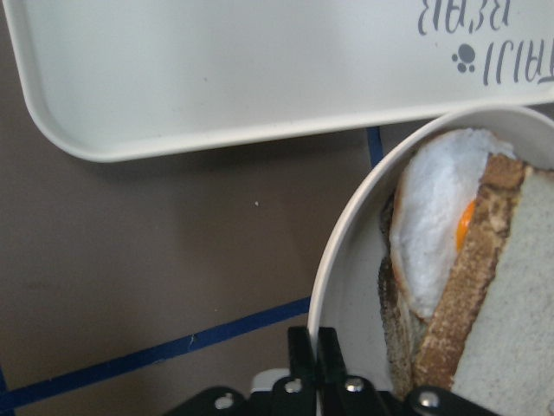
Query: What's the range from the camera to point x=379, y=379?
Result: 18.9 cm
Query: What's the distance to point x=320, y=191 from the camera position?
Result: 25.5 cm
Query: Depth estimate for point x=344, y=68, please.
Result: 25.0 cm
